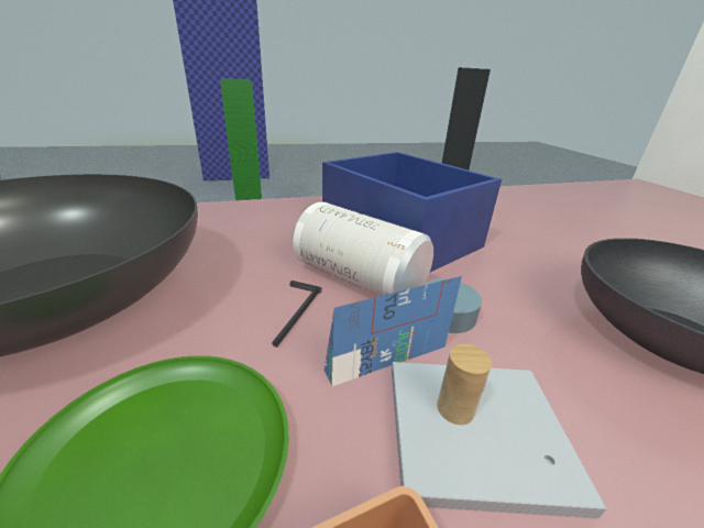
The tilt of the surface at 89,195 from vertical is 25 degrees.
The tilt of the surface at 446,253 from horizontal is 90 degrees.
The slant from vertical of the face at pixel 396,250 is 51 degrees.
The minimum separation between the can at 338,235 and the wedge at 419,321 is 1.3 in.
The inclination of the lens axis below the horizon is 30 degrees.
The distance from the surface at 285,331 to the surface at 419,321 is 4.0 in.
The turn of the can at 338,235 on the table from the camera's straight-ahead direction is 54 degrees.
